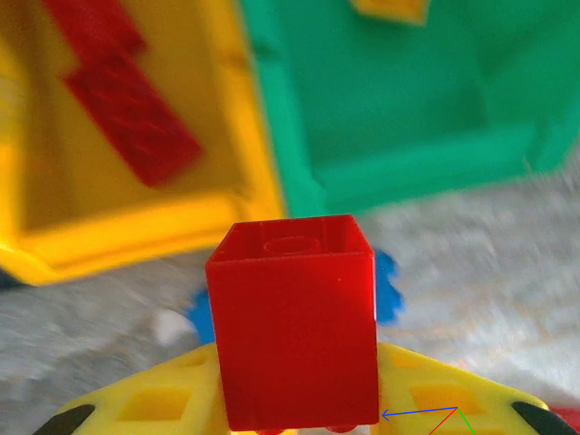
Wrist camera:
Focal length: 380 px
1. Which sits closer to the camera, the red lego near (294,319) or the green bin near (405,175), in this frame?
The red lego.
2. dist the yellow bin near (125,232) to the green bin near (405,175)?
4.6in.
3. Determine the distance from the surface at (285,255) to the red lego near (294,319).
0.5in.
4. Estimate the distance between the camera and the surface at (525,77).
6.3in.
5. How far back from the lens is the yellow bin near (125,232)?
6.2in.
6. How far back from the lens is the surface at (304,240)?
3.5in.
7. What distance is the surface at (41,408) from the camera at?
8.0in.
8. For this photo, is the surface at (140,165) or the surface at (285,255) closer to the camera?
The surface at (285,255).
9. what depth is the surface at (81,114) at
7.8in.
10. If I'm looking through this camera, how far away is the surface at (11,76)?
6.8in.
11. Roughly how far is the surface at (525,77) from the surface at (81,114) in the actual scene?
8.4in.
